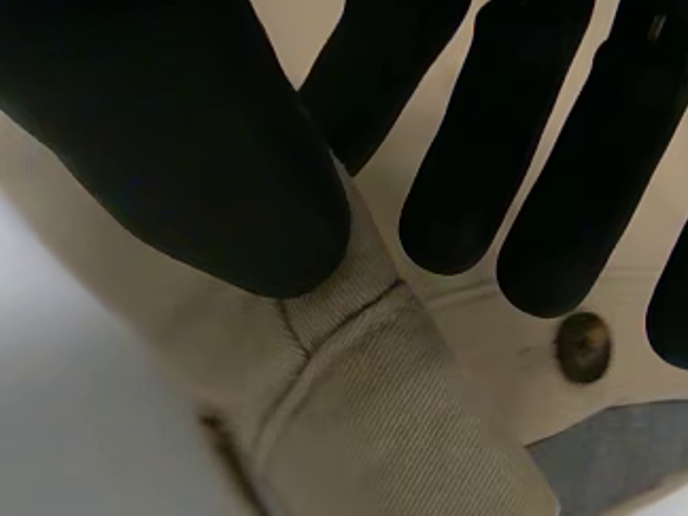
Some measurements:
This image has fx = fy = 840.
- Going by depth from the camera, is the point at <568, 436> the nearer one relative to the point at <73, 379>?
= no
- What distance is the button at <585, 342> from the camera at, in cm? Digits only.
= 22.1
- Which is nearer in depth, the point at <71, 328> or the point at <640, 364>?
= point at <71, 328>
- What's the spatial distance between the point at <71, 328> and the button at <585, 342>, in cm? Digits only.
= 12.9
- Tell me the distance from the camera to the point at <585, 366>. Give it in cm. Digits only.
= 22.0
